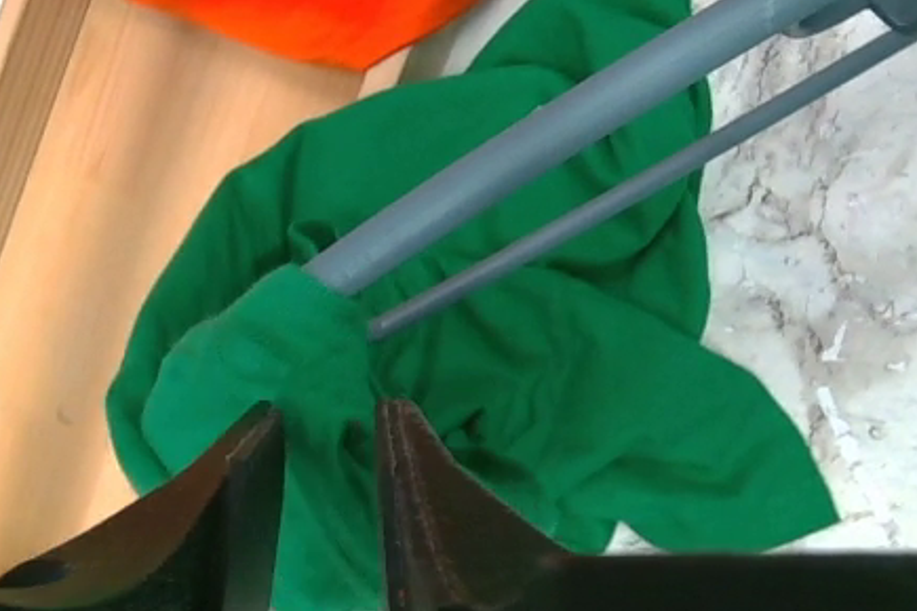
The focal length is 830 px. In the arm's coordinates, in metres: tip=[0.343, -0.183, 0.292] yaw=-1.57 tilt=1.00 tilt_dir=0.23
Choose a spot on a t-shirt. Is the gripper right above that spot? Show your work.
T-shirt: pixel (572, 369)
Spot straight below the gripper: (527, 399)
Gap right in the picture ≈ 0.021 m
Gap up in the picture ≈ 0.013 m
Picture right, in the arm's axes = (cos(yaw), sin(yaw)) = (cos(-1.57), sin(-1.57)) = (0.001, -1.000)
Picture up, in the arm's axes = (-sin(yaw), cos(yaw)) = (1.000, 0.001)
Move = gap right × picture right + gap up × picture up = 0.021 × (0.001, -1.000) + 0.013 × (1.000, 0.001) = (0.013, -0.021) m
Goal = tip + move = (0.343, -0.183) + (0.013, -0.021) = (0.356, -0.204) m
Length of the move = √(0.013² + (-0.021)²) = 0.025 m
Lined up (within 0.02 m)? 0.025 ≥ 0.02, so no
